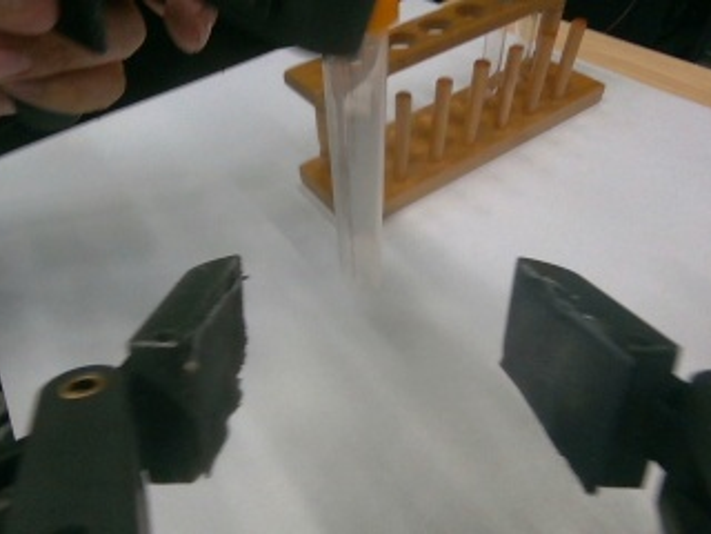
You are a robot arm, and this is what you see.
### whether the spot at pixel (267, 430) is farther from the viewer than the spot at pixel (585, 359)
Yes

### Which is nearest the camera out of the spot at pixel (447, 434) and the spot at pixel (252, 348)?
spot at pixel (447, 434)

### Going by depth from the camera, is the spot at pixel (121, 352) the nearer one relative to the spot at pixel (618, 52)?
Yes

### Could you tell me how far apart the spot at pixel (585, 359) and the spot at pixel (252, 348) really are? Measure in centimetres. Just the number.
20.3

